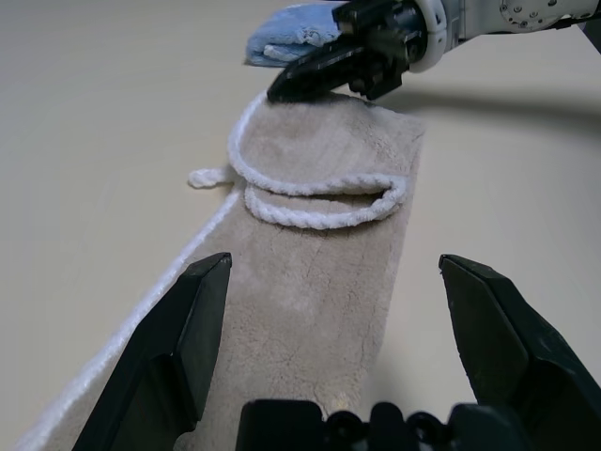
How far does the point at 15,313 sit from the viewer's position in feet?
0.684

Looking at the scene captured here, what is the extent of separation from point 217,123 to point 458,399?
0.309 metres

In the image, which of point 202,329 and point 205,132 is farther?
point 205,132

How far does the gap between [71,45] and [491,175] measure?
0.622 metres

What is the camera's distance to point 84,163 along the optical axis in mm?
320

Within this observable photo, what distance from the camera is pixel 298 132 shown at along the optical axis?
0.302 m

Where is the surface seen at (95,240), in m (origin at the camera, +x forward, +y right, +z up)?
(0.250, -0.139, -0.008)

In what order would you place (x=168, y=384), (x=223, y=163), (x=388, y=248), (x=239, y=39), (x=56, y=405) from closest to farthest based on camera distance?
(x=168, y=384), (x=56, y=405), (x=388, y=248), (x=223, y=163), (x=239, y=39)

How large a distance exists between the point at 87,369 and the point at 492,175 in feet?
0.975

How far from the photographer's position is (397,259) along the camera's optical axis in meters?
0.225

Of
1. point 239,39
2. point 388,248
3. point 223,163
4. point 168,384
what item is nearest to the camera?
point 168,384

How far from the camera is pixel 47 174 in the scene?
0.310 metres

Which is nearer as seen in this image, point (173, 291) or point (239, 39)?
point (173, 291)

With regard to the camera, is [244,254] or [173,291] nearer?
[173,291]

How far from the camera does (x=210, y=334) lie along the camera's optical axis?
0.324 ft

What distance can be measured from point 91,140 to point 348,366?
1.040 ft

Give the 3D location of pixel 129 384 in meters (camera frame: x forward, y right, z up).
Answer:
(0.067, -0.031, -0.028)

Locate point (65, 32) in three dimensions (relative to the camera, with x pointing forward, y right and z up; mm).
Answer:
(623, -398, 332)

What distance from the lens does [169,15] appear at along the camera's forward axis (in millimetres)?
680

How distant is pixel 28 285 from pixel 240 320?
13.8 centimetres

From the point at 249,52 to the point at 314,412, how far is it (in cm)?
48.0

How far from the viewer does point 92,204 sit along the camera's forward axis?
0.278m

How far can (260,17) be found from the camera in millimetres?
647
